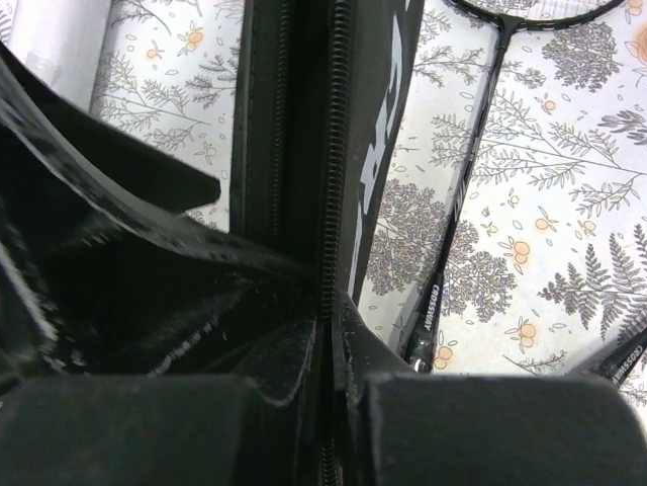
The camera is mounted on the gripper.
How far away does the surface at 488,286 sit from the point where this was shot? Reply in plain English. Measured from the camera, the surface at 488,286 is 0.317 metres away.
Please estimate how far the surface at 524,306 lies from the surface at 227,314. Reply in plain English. The real-world distance between the surface at 524,306 and the surface at 227,314 is approximately 0.256 metres.
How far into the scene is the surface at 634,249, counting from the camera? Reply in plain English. The estimated depth of the surface at 634,249 from the camera is 0.309 metres.
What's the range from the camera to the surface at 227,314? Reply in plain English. The distance from the camera to the surface at 227,314 comes out to 0.123 metres.
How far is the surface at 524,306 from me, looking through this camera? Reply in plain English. The photo places the surface at 524,306 at a depth of 0.311 metres.
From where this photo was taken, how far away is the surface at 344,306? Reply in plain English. Relative to the camera, the surface at 344,306 sits at a depth of 0.122 metres.
